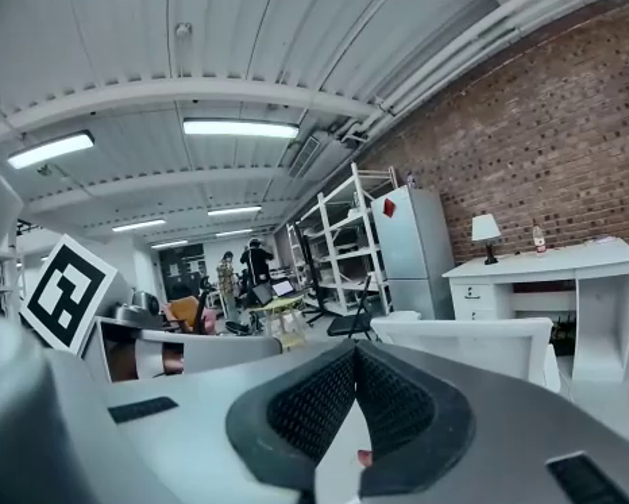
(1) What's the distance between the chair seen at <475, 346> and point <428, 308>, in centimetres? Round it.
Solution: ~141 centimetres
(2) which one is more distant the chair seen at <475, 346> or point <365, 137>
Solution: point <365, 137>
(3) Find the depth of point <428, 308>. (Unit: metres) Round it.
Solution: ~1.57 metres
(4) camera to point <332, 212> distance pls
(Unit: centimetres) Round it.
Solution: ~351 centimetres
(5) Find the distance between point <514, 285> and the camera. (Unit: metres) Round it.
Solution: ~1.11 metres
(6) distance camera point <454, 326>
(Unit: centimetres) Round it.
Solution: ~35 centimetres
